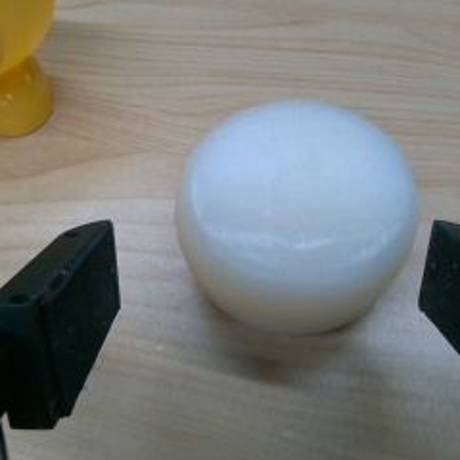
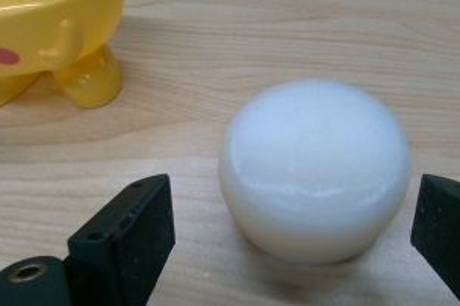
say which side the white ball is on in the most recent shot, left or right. Right.
